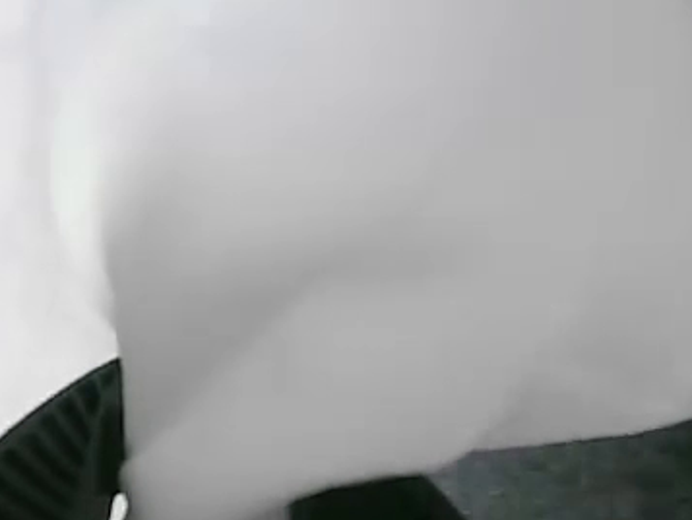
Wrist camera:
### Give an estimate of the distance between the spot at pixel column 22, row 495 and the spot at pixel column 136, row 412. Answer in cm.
approx 2.8 cm

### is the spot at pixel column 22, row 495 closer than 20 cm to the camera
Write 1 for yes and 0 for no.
1

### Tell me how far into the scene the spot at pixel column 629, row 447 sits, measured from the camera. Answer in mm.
Roughly 242 mm.

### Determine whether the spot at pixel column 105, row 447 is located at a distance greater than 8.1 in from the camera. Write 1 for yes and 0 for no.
0

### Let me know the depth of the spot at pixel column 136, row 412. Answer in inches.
Roughly 4.9 in.

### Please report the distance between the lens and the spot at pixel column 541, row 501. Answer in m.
That's 0.247 m.

